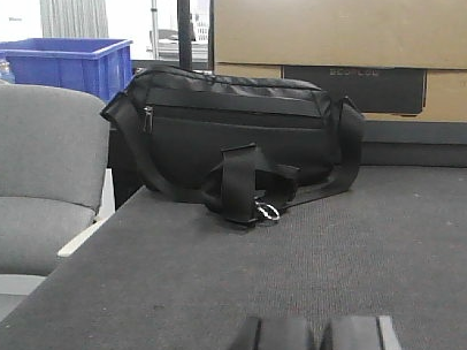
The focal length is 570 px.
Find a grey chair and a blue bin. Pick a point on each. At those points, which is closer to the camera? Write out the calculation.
Grey chair: at (22, 172), depth ≈ 118.0 cm
Blue bin: at (60, 62), depth ≈ 139.9 cm
Depths: 118.0 < 139.9
Answer: grey chair
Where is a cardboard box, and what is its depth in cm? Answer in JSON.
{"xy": [354, 47], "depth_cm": 90.9}
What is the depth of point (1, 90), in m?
1.18
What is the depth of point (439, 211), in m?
0.72
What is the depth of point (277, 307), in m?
0.47
